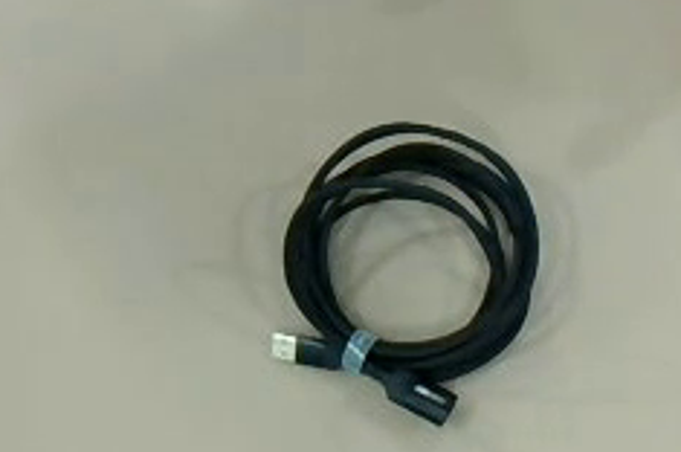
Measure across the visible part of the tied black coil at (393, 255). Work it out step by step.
True span ≈ 12.5 cm
Endpoints: (293, 213), (525, 311)
Span in pixels = √((525 - 293)² + (311 - 213)²) = 252 px
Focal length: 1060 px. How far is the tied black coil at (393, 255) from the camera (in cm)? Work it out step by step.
Depth = focal length × true span / span in pixels = 1060 × 12.5 / 252 = 52.6 cm
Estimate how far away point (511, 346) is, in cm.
51.4
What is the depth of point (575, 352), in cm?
51.2
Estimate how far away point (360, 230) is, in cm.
53.8
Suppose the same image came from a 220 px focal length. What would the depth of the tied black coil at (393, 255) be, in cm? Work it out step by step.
Depth = focal length × true span / span in pixels = 220 × 12.5 / 252 = 10.9 cm
